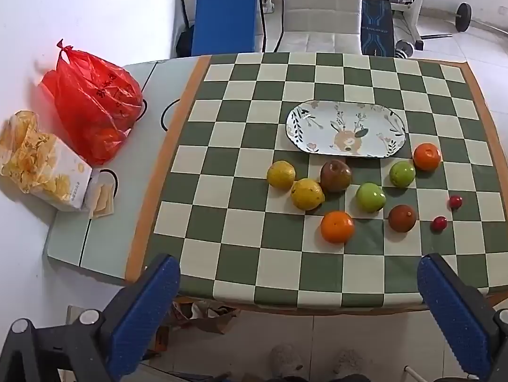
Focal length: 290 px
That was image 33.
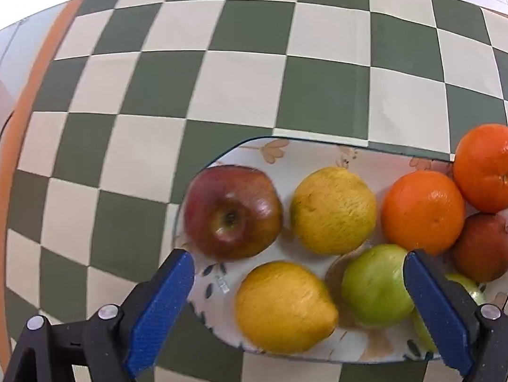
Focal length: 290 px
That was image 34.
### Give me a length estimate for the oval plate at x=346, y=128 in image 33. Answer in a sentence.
It comes to about 27.9 cm.

